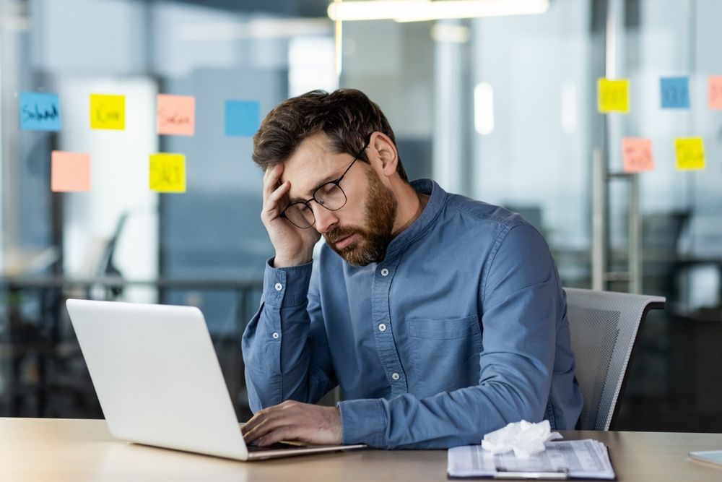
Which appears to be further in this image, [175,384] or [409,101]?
[409,101]

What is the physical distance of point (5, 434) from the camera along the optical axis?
4.68 ft

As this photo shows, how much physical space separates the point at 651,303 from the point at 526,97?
193 centimetres

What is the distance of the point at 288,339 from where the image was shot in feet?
5.52

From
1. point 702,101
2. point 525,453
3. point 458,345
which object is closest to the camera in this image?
point 525,453

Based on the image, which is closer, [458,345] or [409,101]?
[458,345]

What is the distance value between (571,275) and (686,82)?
868 mm

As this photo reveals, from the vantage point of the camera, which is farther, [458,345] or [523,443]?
[458,345]

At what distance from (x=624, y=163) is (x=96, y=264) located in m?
2.11

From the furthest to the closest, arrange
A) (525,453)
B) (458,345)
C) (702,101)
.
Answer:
(702,101) > (458,345) > (525,453)

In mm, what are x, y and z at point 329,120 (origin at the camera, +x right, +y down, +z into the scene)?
(-59, -225, 1651)

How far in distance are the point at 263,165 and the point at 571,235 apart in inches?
80.8

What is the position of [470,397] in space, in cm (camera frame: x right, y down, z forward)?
(16, 23, 132)

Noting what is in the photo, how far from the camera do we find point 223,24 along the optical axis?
346cm

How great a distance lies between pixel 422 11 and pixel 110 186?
4.56ft

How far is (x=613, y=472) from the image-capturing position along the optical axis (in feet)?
3.67

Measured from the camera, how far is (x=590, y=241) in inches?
137

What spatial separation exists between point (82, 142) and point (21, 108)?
26 cm

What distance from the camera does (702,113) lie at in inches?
135

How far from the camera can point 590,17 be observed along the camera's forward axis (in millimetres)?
3430

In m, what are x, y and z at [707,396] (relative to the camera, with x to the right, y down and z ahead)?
(1.38, 0.62, 3.53)

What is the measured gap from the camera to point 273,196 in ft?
5.52

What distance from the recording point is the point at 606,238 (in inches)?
136
